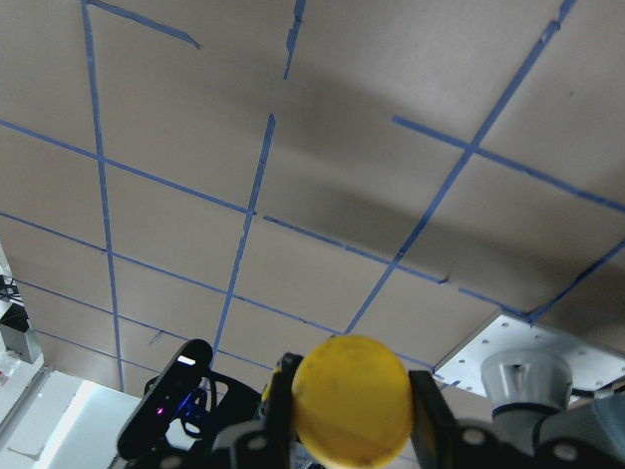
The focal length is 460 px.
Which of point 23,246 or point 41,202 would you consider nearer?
point 41,202

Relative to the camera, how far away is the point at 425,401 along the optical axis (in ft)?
0.445

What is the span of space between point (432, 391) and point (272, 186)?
1.815 ft

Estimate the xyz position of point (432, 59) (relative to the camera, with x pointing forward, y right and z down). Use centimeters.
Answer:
(49.1, 12.7, -18.6)

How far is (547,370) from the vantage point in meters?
0.780

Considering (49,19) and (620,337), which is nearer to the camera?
(49,19)

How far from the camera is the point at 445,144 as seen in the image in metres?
0.561

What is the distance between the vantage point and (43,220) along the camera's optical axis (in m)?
0.861

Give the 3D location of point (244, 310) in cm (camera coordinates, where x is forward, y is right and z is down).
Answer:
(93.2, -13.6, 15.3)

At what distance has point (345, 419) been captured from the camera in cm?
13.7

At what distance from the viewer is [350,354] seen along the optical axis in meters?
0.146

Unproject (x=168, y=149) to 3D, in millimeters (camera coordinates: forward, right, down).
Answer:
(665, -205, -122)

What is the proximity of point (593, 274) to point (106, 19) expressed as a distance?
0.722 m

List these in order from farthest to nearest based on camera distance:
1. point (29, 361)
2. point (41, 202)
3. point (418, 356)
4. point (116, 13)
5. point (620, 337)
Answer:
point (29, 361), point (418, 356), point (41, 202), point (620, 337), point (116, 13)

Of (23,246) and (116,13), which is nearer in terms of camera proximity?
(116,13)

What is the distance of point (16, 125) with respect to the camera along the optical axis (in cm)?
69.8

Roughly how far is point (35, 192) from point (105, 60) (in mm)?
344

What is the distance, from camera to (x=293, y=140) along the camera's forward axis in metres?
0.606

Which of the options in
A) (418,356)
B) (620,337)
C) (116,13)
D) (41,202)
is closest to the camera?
(116,13)

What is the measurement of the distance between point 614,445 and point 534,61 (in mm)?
478

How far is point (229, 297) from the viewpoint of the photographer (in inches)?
35.85

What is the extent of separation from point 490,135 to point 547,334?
1.318 ft

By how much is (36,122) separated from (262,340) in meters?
0.589
